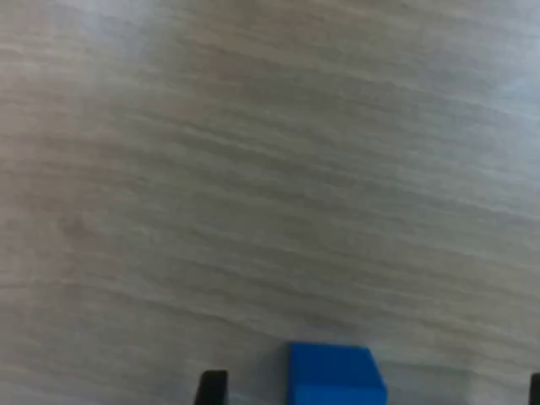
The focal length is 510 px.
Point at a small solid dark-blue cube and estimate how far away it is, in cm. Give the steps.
Location: (329, 375)
Edges: (289, 373), (379, 373)
Size in pixels = 379 − 289 = 90 px
Real size ≈ 2.6 cm
Depth = focal length × real size ÷ size in pixels = 510 × 2.6 ÷ 90 = 14.7 cm
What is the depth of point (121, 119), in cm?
15.7
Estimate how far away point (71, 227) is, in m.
0.161
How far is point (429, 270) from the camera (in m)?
0.164
